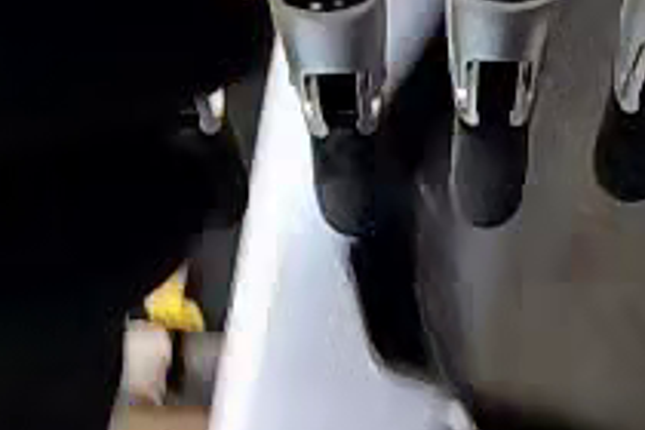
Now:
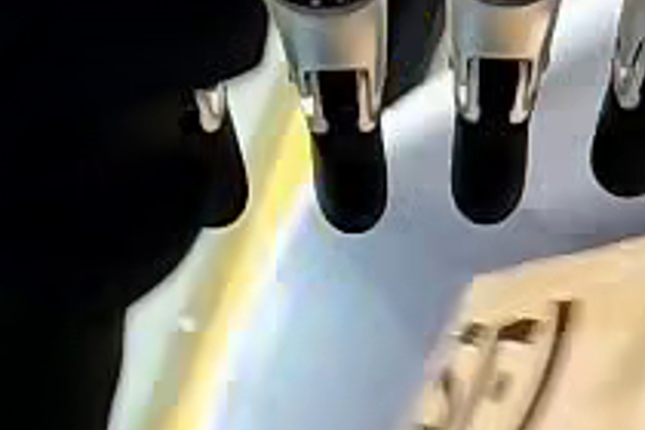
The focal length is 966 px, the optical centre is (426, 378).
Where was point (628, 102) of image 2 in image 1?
on the gripper
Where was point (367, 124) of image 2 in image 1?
on the gripper
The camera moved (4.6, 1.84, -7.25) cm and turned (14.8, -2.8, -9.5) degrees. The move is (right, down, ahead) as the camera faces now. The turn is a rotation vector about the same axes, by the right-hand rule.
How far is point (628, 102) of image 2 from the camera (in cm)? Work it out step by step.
Same point in image 1: it moves with the camera, so can't triangulate
Depth by eye ~ 13.9 cm
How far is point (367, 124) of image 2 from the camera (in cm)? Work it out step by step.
Same point in image 1: it moves with the camera, so can't triangulate
Depth by eye ~ 15.7 cm
